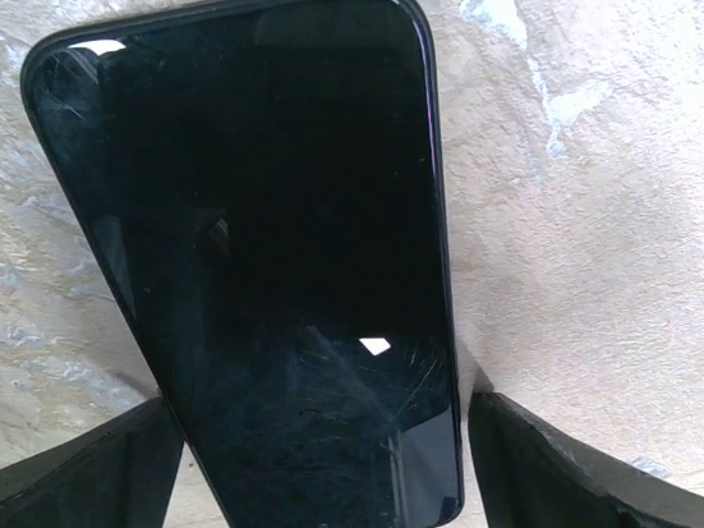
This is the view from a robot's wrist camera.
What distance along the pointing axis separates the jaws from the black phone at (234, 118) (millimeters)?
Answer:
about 6 mm
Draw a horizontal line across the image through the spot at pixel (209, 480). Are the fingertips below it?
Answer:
no
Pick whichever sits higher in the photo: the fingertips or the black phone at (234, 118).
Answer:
the black phone at (234, 118)
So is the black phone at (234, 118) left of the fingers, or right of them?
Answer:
left
